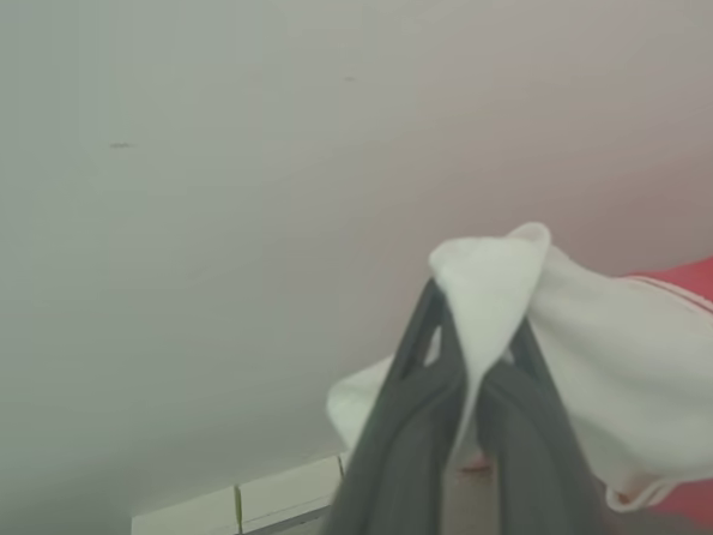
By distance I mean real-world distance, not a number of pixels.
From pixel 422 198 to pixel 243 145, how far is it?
0.363 ft

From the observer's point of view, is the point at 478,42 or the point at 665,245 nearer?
the point at 478,42

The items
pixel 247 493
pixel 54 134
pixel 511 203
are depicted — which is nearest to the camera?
pixel 54 134

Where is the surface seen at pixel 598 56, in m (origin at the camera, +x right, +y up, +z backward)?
(0.139, 0.124, -0.317)

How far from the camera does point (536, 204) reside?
15.28 inches

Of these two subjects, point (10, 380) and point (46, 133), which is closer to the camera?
point (46, 133)

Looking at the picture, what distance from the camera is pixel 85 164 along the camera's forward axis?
1.146ft

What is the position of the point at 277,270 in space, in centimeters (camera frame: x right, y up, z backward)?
(-5.1, -0.1, -41.1)

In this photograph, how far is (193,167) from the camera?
355 millimetres

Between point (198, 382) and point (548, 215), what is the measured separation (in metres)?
0.279

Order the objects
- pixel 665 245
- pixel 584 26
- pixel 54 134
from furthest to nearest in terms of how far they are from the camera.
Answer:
pixel 665 245, pixel 54 134, pixel 584 26

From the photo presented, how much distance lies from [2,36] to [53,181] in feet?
0.266

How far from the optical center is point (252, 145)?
1.138 ft

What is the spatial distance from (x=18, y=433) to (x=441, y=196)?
0.332 metres

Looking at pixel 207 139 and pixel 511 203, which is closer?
pixel 207 139

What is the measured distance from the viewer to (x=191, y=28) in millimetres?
301

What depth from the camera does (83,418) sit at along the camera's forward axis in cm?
45.6

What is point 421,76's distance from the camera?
1.057 feet

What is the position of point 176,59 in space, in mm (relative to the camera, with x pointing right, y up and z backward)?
(-88, 104, -312)

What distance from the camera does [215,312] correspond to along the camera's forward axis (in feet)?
1.411

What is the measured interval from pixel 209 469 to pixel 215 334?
109 millimetres

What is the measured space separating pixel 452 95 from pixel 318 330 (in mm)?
205

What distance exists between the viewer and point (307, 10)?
0.973 feet
